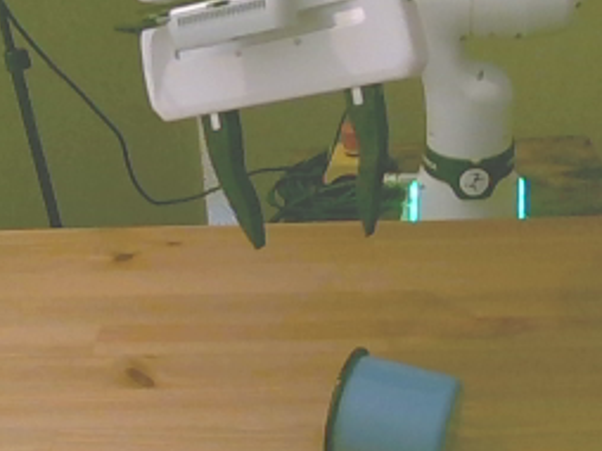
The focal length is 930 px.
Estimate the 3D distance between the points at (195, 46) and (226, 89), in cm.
3.7
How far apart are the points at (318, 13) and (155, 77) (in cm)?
13.1
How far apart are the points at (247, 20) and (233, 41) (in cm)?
1.8
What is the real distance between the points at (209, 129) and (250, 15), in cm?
8.6
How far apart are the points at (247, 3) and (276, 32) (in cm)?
2.7
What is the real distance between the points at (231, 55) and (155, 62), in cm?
6.0
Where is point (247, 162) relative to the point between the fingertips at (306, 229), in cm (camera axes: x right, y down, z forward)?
-4.3, -4.9, 0.9
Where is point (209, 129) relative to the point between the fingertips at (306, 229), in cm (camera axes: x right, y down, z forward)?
-6.9, -7.0, -0.5
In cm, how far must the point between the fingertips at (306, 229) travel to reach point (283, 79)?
10.7
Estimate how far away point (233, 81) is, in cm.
63.1
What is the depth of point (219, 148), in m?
0.658
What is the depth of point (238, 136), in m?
0.659
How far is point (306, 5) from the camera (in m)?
0.599
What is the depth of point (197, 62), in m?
0.638
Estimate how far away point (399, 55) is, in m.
0.582
